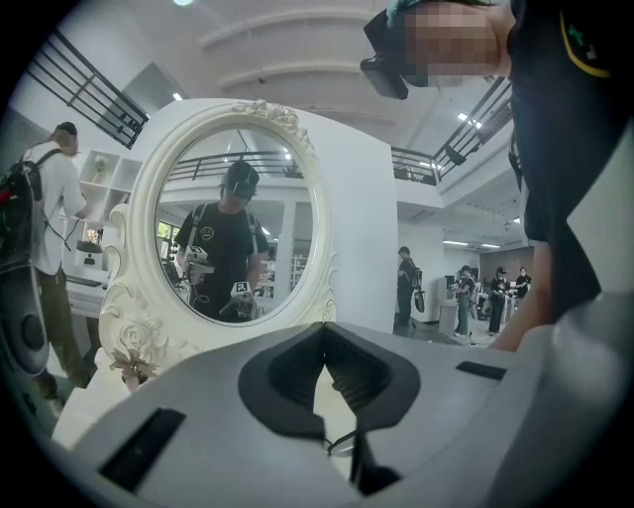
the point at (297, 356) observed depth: 2.9 inches
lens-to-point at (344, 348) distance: 3.1 inches
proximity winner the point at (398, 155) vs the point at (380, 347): the point at (380, 347)
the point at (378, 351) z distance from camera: 2.5 inches
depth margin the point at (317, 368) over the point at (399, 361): 1.5 inches
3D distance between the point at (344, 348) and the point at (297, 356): 1.1 inches
